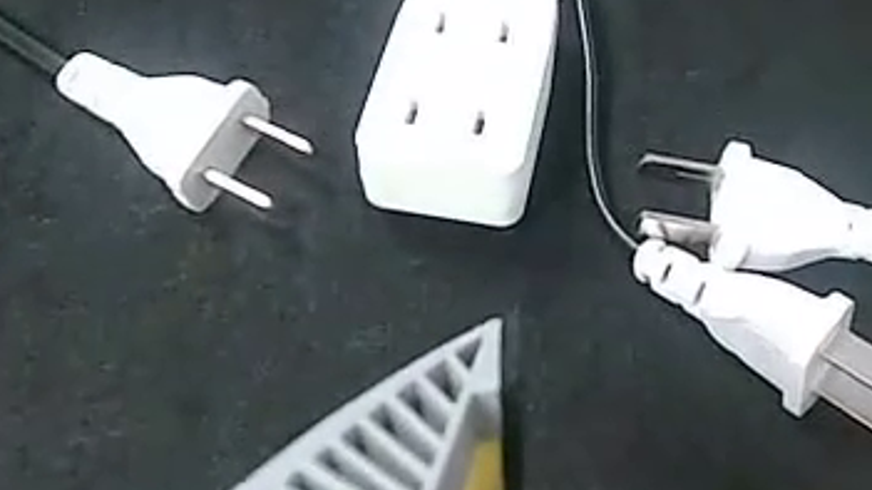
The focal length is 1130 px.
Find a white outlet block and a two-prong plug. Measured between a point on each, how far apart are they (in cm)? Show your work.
White outlet block: at (458, 103), depth ≈ 19.7 cm
Two-prong plug: at (778, 220), depth ≈ 20.0 cm
Difference in the image plane ≈ 6.0 cm
Depth difference = 20.0 − 19.7 = 0.3 cm
Distance = √(difference in the image plane² + depth difference²) = √(6.0² + 0.3²) = 6.0 cm
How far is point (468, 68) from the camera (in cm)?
20.1
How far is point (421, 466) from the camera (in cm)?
10.1
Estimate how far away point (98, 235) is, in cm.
20.7
